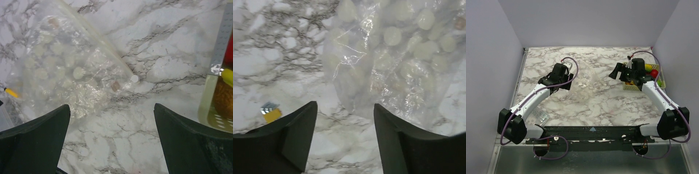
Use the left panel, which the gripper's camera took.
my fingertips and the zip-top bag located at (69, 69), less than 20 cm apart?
no
